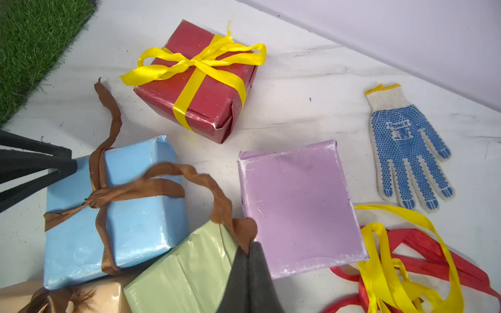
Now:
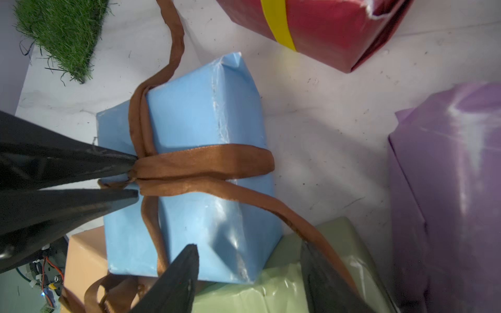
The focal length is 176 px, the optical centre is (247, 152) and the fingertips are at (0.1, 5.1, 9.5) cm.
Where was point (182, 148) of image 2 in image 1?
[128, 183]
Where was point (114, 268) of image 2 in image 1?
[52, 282]
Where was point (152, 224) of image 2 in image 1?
[103, 230]
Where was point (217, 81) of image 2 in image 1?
[153, 148]
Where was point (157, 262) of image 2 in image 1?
[102, 259]
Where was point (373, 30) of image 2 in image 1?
[219, 131]
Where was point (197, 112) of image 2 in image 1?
[140, 163]
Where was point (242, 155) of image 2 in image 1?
[166, 184]
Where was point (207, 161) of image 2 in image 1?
[145, 187]
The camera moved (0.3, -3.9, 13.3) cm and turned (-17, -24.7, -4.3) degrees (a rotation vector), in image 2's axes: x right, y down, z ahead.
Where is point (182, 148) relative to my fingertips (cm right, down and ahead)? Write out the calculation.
In image 1: (128, 183)
Lens distortion: small
Corrected for the turn = (128, 183) rotated by (17, 24.7, 4.3) degrees = (219, 124)
Disparity in x = 219 - 182 = 37 px
Pixels from centre = 219 - 247 = -28 px
Depth = (focal length × move right - pixels from centre × move ahead) / disparity = (176 × 0.3 - (-28) × 13.3) / 37 = (52.8 - (-372.4)) / 37 = 425.2 / 37 = 11.5 cm
Right of the camera = (x - centre x) × depth / focal length = (182 - 247) × 11.5 / 176 = -4.2 cm
Down from the camera = (y - centre y) × depth / focal length = (148 - 152) × 11.5 / 176 = -0.3 cm
Offset = (right, down, depth) - fingertips = (-4.2, -0.3, 11.5) - (0.1, 5.1, 9.5) = (-4.3, -5.4, 2.0) cm
Between the fingers? no
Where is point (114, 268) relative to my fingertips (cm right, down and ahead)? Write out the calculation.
In image 1: (52, 282)
Lens distortion: small
Corrected for the turn = (52, 282) rotated by (17, 24.7, 4.3) degrees = (179, 185)
Disparity in y = 185 - 268 = -83 px
Pixels from centre = 185 - 152 = 33 px
Depth = (focal length × move down - pixels from centre × move ahead) / disparity = (176 × (-3.9) - 33 × 13.3) / (-83) = (-686.4 - 438.9) / (-83) = -1125.3 / (-83) = 13.6 cm
Right of the camera ≈ -10.4 cm
Down from the camera ≈ 8.4 cm
Offset = (right, down, depth) - fingertips = (-10.4, 8.4, 13.6) - (0.1, 5.1, 9.5) = (-10.5, 3.3, 4.1) cm
Between the fingers? no
